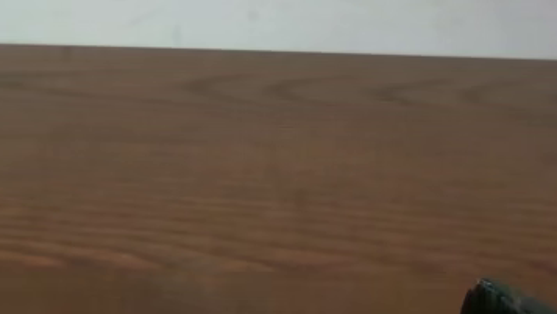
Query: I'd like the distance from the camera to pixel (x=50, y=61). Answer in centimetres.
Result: 54.9 centimeters
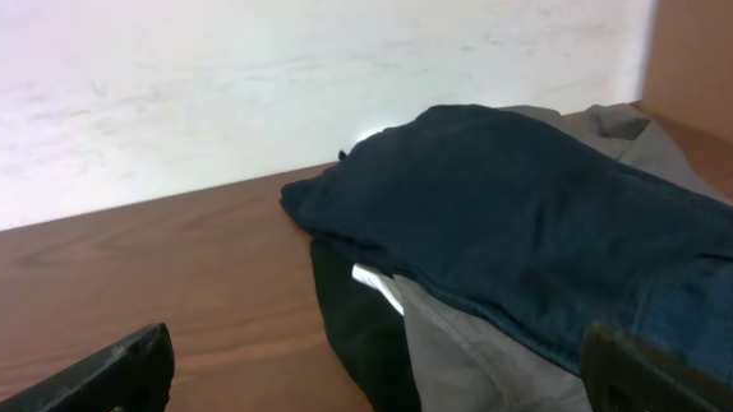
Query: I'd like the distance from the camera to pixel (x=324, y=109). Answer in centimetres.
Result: 58.1 centimeters
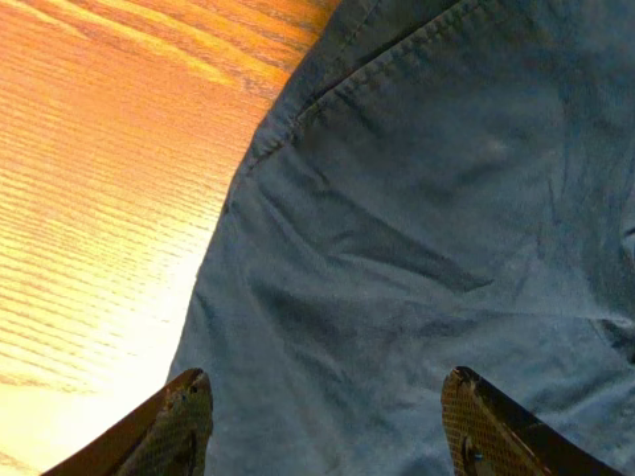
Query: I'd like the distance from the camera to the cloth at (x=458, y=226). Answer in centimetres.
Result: 22.4 centimeters
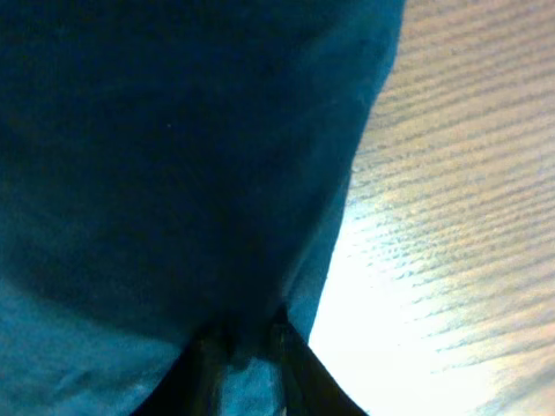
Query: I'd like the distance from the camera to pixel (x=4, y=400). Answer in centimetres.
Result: 11.1 centimeters
